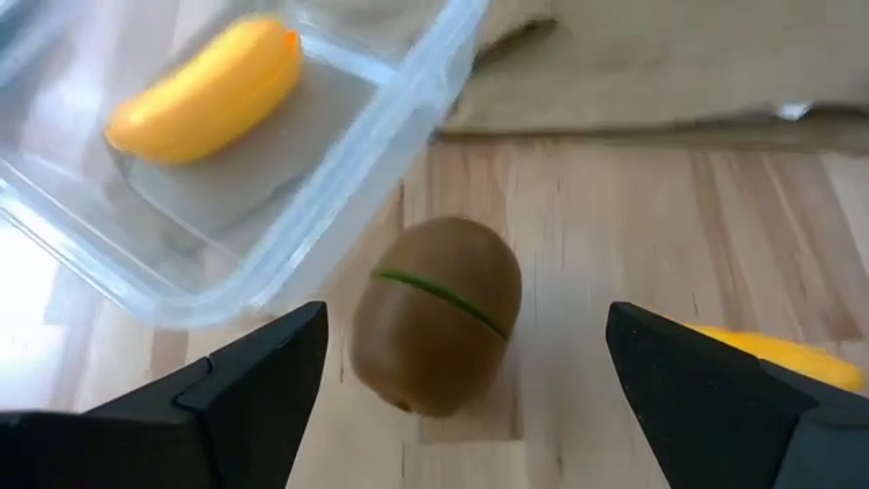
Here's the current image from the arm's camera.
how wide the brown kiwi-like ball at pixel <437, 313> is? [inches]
1.9 in
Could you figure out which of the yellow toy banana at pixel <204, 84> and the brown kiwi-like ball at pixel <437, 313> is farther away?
the yellow toy banana
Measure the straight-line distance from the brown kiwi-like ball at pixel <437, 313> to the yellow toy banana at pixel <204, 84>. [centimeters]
14.4 cm
